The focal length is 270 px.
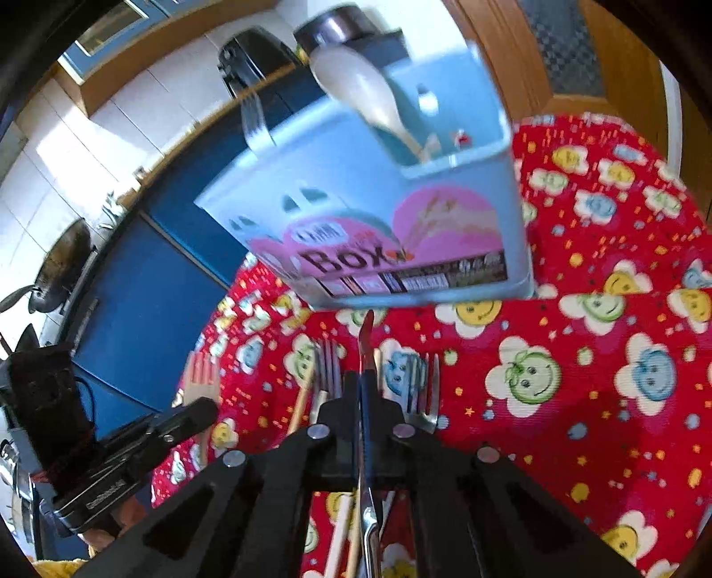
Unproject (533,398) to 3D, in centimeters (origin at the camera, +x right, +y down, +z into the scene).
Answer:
(8.6, 4.3, 10.8)

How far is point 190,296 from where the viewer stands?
557mm

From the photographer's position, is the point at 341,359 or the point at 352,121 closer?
the point at 352,121

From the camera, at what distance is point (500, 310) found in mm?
136

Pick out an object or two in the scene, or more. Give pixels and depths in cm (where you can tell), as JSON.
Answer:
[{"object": "thin metal utensil", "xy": [367, 337]}, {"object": "light blue utensil box", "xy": [378, 222], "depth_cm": 12.2}]

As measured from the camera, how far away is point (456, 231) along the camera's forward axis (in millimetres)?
115

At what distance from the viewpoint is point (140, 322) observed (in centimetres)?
47.6

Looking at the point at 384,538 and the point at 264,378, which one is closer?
the point at 384,538

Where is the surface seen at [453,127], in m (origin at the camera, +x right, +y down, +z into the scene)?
(0.052, -0.098, 0.117)

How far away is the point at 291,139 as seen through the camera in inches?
3.66

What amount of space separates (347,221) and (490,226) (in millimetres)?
67

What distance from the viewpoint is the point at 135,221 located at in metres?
0.421

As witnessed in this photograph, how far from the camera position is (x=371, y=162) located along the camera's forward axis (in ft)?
0.310

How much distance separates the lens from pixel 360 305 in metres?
0.197

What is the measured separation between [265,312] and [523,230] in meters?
0.258

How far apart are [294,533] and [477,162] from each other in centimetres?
12.5
